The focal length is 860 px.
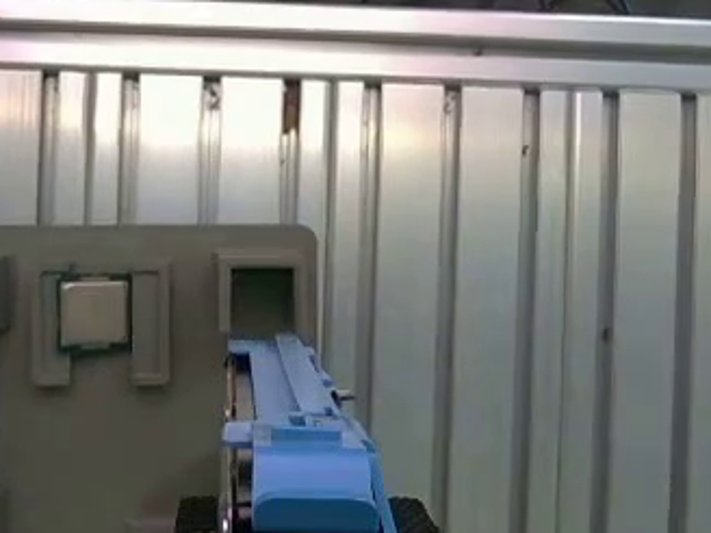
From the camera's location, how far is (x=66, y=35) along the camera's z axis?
1.331 ft

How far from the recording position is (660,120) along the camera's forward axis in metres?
0.45

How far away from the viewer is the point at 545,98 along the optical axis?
442 mm

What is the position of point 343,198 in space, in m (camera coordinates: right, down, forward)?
(-0.007, -0.034, 0.430)

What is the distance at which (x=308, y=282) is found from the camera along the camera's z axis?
1.381 ft

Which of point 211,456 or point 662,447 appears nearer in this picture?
point 211,456

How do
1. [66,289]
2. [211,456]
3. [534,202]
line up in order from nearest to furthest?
[66,289] → [211,456] → [534,202]

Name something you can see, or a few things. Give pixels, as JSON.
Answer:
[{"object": "disk", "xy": [289, 382]}]

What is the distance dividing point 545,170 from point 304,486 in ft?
1.13

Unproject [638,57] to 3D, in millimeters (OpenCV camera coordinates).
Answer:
(141, -106, 449)

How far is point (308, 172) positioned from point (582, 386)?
0.570ft

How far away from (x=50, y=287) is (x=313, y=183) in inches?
5.38

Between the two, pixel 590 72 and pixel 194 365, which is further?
pixel 590 72

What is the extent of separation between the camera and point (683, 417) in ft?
1.52

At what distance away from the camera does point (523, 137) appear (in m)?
0.45

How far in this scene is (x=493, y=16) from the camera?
0.43 meters

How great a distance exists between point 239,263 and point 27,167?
0.12 m

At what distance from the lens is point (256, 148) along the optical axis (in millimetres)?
422
